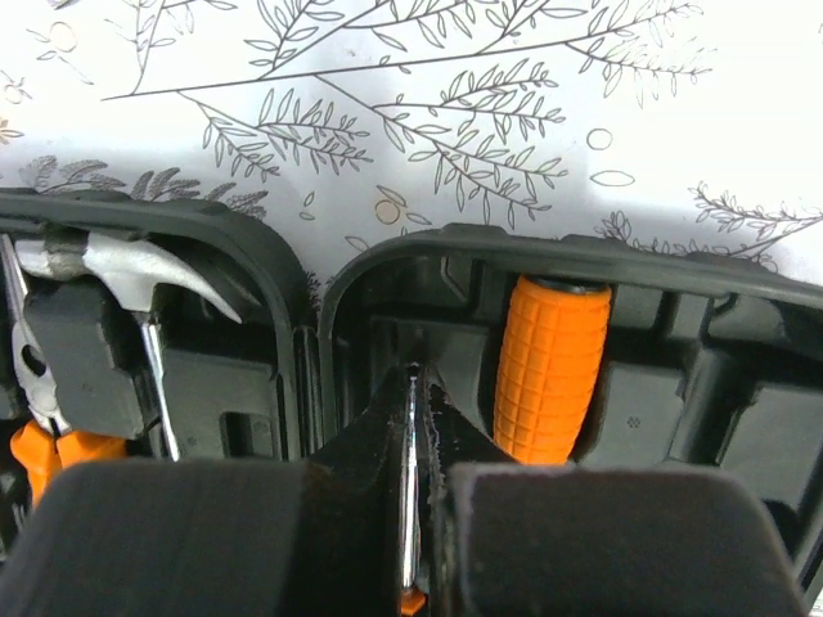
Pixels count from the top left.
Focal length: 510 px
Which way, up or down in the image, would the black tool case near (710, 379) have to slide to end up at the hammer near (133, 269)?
up
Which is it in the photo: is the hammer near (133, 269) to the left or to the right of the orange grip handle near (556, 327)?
left
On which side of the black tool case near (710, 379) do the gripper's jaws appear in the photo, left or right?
left
